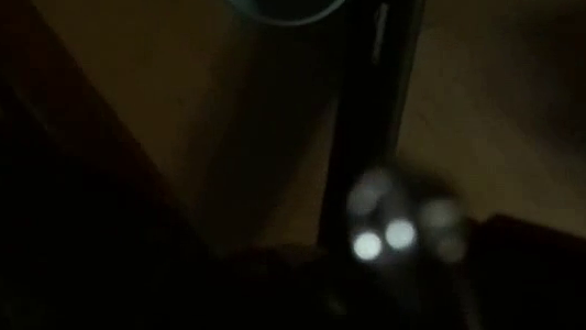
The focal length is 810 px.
(1) Estimate the camera's range to the black-handled knife seen at (383, 31). Roughly is fine. Answer in a sentence.
Solution: Seen from the camera, the black-handled knife seen at (383, 31) lies at a depth of 12 inches.
(2) What's the range from the camera to the surface at (235, 152)? Roughly is fine. Answer in a sentence.
Solution: By my estimate, the surface at (235, 152) is 16 inches from the camera.
(3) Report the depth value at the surface at (318, 226). Roughly is fine. Answer in a sentence.
Solution: The camera is separated from the surface at (318, 226) by 15 inches.
(4) What's the depth of the surface at (490, 13) in this frame? Roughly is fine. Answer in a sentence.
Solution: In this image, the depth of the surface at (490, 13) is roughly 12 inches.
